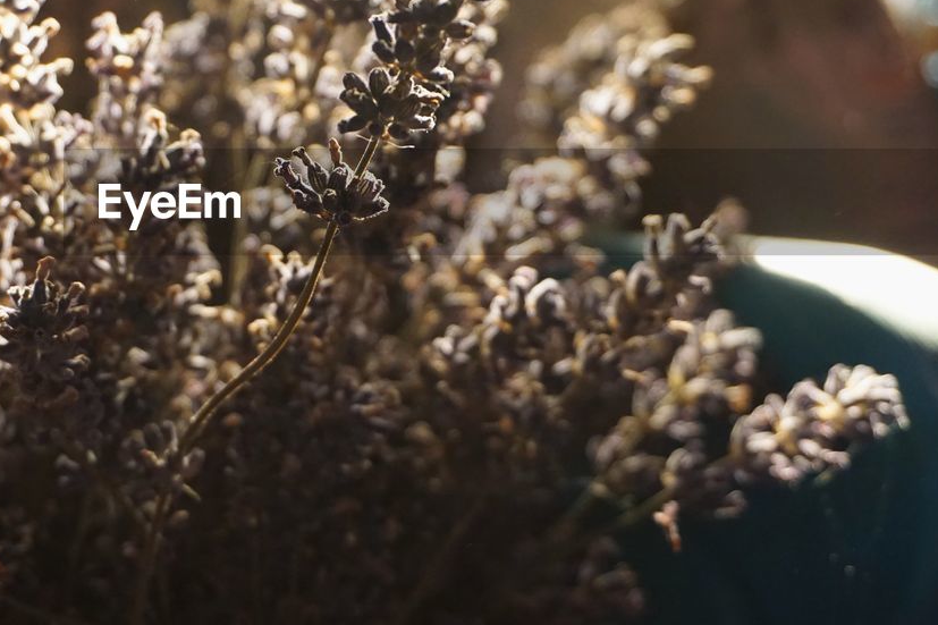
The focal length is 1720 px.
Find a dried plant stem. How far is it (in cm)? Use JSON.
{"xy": [277, 338], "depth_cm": 24.5}
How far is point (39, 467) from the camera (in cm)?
30.0
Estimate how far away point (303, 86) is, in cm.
29.0
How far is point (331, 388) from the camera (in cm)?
28.5
